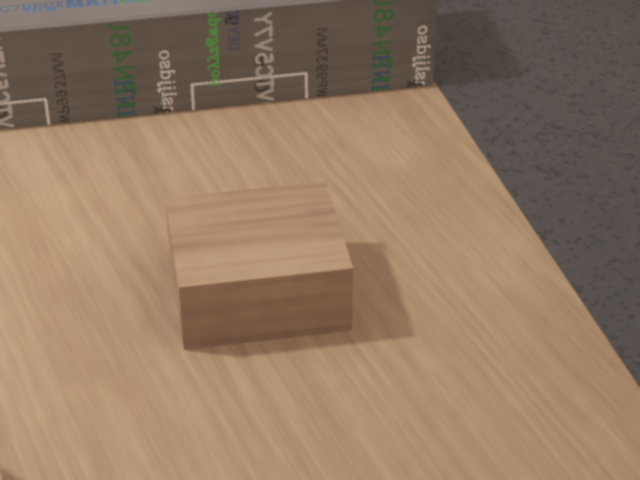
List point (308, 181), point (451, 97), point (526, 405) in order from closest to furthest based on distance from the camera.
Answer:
point (526, 405)
point (308, 181)
point (451, 97)

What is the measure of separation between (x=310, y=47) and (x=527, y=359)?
14.6 cm

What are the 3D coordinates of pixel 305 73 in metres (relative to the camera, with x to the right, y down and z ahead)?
(-0.005, -0.056, 0.481)

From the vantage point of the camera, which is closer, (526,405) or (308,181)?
(526,405)

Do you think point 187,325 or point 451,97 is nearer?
point 187,325

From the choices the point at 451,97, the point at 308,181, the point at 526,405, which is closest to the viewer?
the point at 526,405

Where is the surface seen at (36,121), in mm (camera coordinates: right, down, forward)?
(-94, -39, 473)

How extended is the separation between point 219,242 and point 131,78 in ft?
0.34

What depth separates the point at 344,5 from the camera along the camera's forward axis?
0.47 metres

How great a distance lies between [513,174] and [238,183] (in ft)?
0.28

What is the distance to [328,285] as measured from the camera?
381mm

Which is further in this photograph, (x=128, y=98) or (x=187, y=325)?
(x=128, y=98)

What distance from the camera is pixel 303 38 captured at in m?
0.47

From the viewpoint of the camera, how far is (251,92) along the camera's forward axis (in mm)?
482

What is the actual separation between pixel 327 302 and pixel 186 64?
0.403 feet

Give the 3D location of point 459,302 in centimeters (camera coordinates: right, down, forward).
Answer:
(3.9, 1.8, 40.2)

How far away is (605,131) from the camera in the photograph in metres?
0.47

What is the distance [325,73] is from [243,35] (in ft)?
0.11

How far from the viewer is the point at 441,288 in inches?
16.01

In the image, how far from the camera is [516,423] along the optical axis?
363 millimetres

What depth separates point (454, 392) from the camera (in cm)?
37.2

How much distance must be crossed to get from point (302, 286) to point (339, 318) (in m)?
0.02

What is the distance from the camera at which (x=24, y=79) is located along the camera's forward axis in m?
0.46
